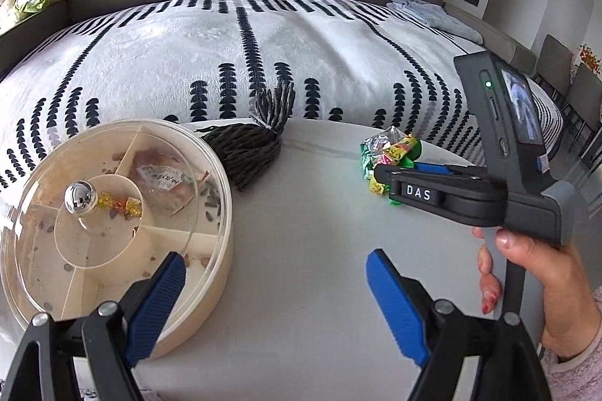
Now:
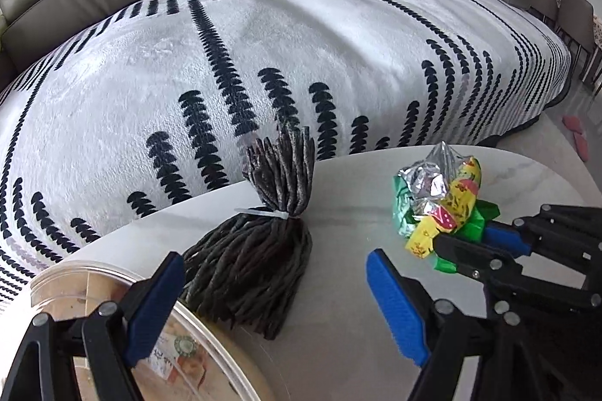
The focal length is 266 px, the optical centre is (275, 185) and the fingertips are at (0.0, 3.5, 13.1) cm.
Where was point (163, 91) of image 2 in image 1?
[209, 59]
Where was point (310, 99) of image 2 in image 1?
[304, 87]
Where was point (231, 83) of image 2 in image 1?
[255, 65]
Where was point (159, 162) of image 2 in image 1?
[195, 99]
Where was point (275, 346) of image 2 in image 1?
[242, 197]
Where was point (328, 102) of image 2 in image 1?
[316, 92]
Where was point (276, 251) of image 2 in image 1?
[258, 139]
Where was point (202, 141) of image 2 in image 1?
[227, 93]
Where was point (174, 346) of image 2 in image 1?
[180, 176]
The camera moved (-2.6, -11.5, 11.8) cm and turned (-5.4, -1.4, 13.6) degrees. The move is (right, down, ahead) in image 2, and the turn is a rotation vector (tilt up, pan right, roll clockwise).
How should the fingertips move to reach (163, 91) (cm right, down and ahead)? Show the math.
In image 1: (209, 59)
Lens distortion: too large to triangulate
Depth by eye ≈ 28.1 cm
Right of the camera ≈ -13.3 cm
Down from the camera ≈ -11.1 cm
Offset = (right, down, depth) − fingertips = (-13.3, -11.1, 28.1) − (0.0, 3.5, 13.1) = (-13.3, -14.6, 15.0) cm
Between the fingers? no
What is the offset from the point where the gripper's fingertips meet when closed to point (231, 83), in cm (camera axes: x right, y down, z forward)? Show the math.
In image 1: (255, 65)
Lens distortion: too large to triangulate
Depth by eye ≈ 28.2 cm
Right of the camera ≈ -4.9 cm
Down from the camera ≈ -11.5 cm
Offset = (right, down, depth) − fingertips = (-4.9, -11.5, 28.2) − (0.0, 3.5, 13.1) = (-4.9, -15.0, 15.1) cm
Between the fingers? no
